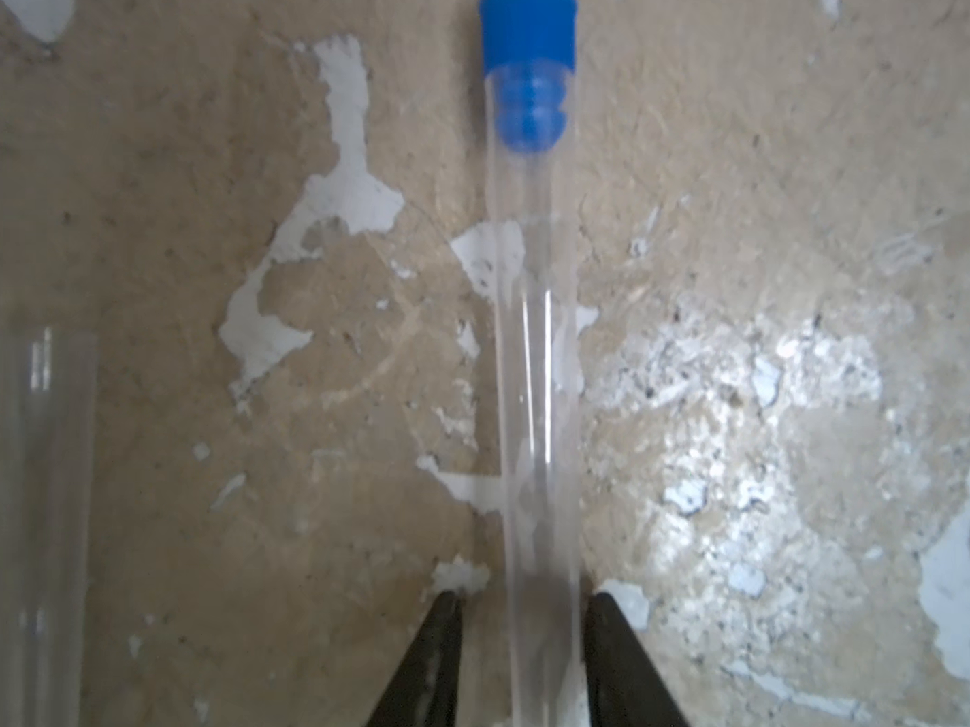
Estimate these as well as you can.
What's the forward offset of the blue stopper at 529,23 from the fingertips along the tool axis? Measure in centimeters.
About 2.4 cm.
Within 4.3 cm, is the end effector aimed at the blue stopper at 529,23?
no
